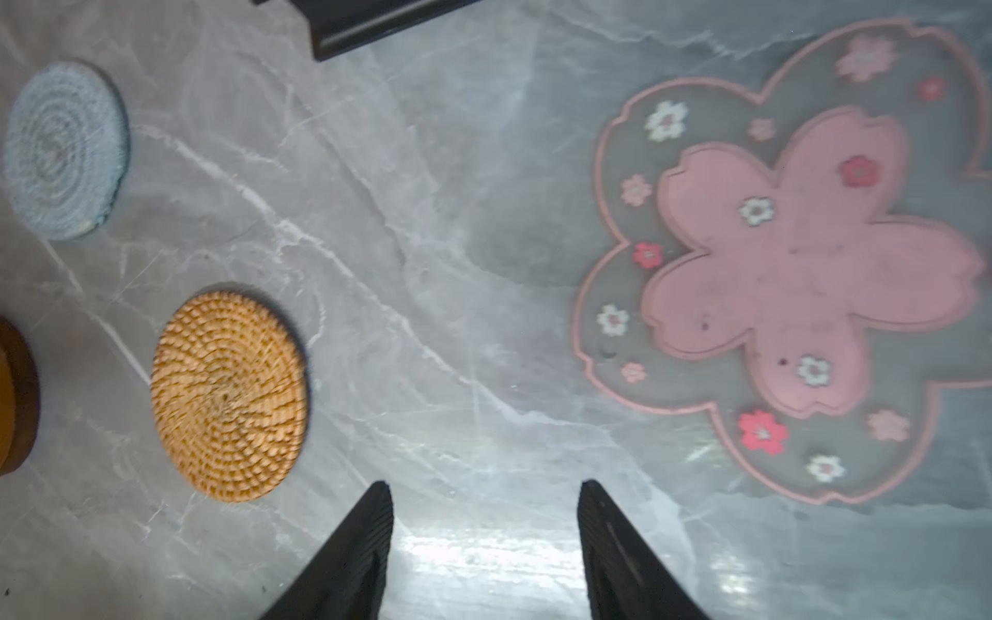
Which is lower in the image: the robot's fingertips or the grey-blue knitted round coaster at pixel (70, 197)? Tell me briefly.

In the image, the robot's fingertips appear lower than the grey-blue knitted round coaster at pixel (70, 197).

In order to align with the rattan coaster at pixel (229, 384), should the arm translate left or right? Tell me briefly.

Left, no doubt.

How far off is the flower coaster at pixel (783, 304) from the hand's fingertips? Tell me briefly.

roughly 125 mm

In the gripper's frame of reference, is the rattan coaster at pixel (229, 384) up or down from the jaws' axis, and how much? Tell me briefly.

It's 36 mm down.

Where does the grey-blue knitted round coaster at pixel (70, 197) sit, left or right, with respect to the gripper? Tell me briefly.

Pretty sure it's left.

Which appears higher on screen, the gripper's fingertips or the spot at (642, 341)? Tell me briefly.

The spot at (642, 341) is higher in the image.

